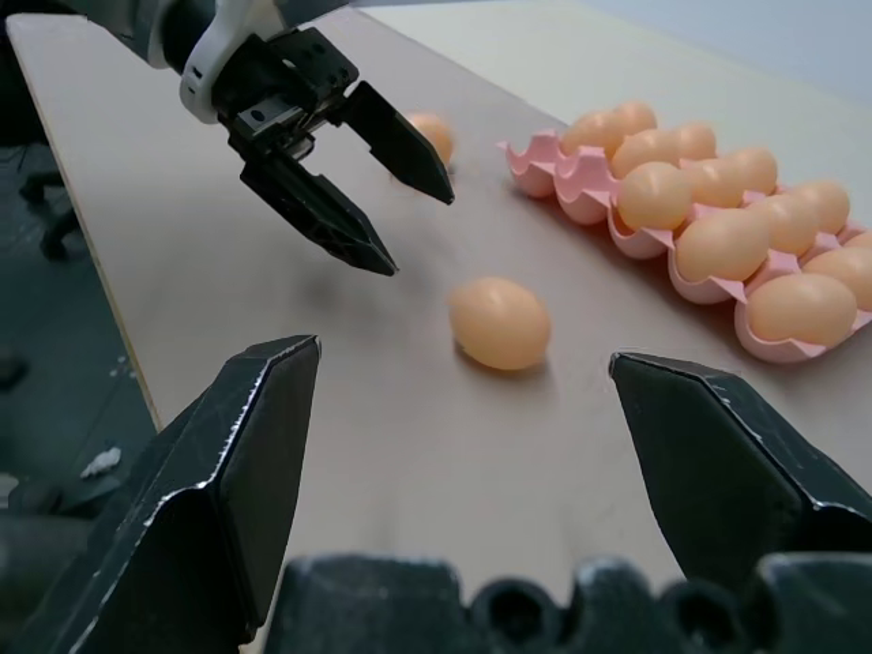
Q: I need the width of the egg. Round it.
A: Around 5 cm
